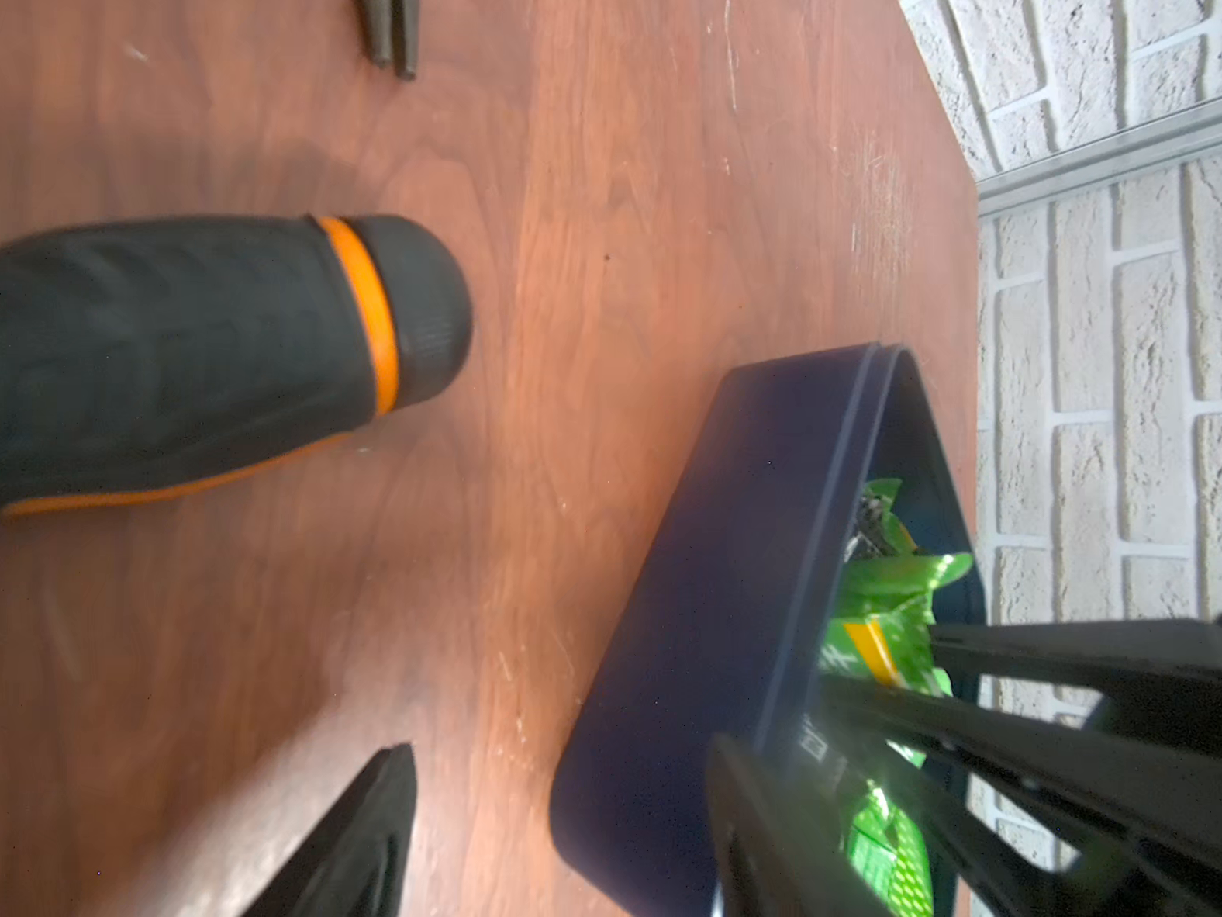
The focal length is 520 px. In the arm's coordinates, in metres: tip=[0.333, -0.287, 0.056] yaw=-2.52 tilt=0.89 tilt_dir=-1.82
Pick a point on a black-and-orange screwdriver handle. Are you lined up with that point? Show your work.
Black-and-orange screwdriver handle: at (105, 365)
Where the gripper would land if lowered vertically: (448, 698)
Offset right in the picture ≈ -0.064 m
Offset up in the picture ≈ 0.060 m
Picture right, in the arm's axes = (cos(yaw), sin(yaw)) = (cos(-2.52), sin(-2.52)) = (-0.813, -0.582)
Picture up, in the arm's axes = (-sin(yaw), cos(yaw)) = (0.582, -0.813)
Move = offset right × picture right + offset up × picture up = -0.064 × (-0.813, -0.582) + 0.060 × (0.582, -0.813) = (0.087, -0.012) m
New position = tip + move = (0.333, -0.287) + (0.087, -0.012) = (0.420, -0.299) m
Distance to move = √(0.087² + (-0.012)²) = 0.088 m
Lined up (within 0.02 m)? 0.088 ≥ 0.02, so no
